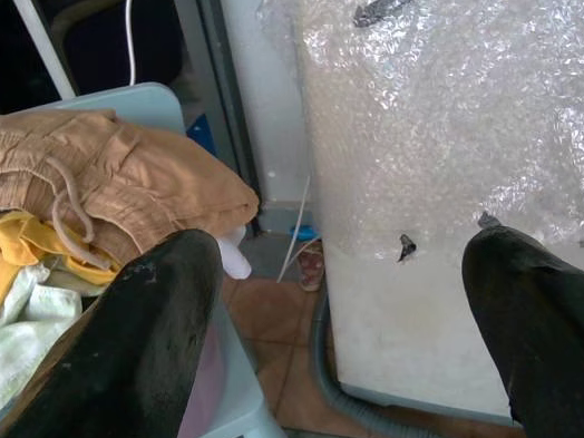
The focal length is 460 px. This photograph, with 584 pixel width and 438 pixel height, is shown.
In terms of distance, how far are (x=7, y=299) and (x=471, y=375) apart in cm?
68.4

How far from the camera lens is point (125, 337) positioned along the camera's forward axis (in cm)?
6.3

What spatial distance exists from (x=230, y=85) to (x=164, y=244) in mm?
962

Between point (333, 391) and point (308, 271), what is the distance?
0.931 feet

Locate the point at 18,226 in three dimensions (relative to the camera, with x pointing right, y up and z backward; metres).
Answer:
(-0.221, -0.006, -0.379)

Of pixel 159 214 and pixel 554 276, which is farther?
pixel 159 214

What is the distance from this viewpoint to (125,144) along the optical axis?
0.418 metres

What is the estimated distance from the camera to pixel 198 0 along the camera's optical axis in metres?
0.907

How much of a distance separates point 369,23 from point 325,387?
70.4 cm

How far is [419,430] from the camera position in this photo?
2.743 ft

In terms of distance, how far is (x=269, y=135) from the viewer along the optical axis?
1.073 metres

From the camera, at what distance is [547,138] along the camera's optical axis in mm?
386

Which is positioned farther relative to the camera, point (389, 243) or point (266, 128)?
point (266, 128)

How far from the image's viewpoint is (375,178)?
0.467m

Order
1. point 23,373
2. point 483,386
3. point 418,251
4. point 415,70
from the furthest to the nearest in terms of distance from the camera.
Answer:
point 483,386 > point 418,251 > point 415,70 > point 23,373

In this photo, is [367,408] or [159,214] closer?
[159,214]

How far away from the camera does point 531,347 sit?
2.85 inches

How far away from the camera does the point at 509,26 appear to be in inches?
13.97

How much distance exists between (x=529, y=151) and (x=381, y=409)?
0.658m

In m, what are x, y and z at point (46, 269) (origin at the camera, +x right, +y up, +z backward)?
(-0.194, -0.040, -0.369)

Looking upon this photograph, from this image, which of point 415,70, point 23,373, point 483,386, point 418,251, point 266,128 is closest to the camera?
point 23,373

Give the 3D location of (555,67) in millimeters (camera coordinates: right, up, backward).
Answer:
(214, 123, -358)

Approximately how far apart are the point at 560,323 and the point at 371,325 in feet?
2.229
